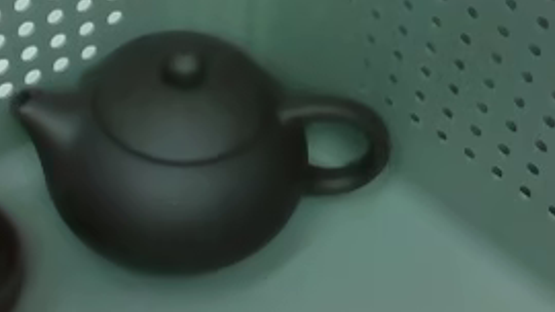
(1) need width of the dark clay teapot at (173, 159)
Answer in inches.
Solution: about 3.4 inches
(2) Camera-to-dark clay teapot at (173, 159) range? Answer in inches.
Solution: about 14.5 inches
